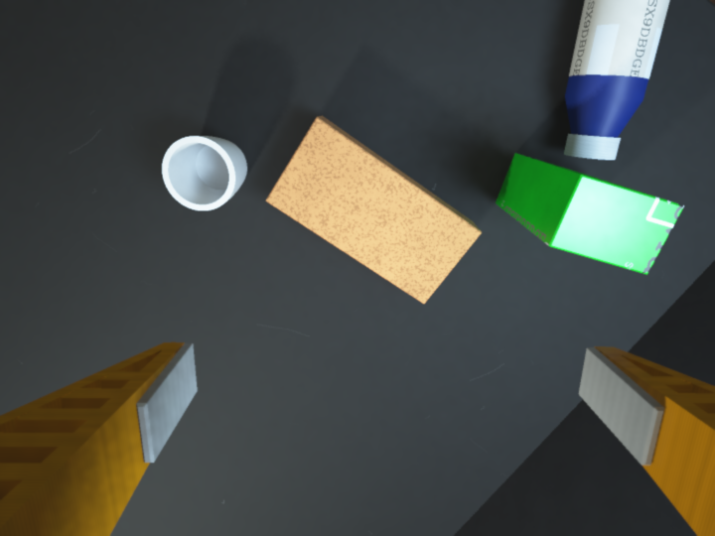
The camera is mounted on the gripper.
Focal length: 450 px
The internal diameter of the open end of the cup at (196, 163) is 3.9 cm.
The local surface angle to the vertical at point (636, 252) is 90°.
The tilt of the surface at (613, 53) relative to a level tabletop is 25°.
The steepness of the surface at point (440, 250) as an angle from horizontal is 0°.
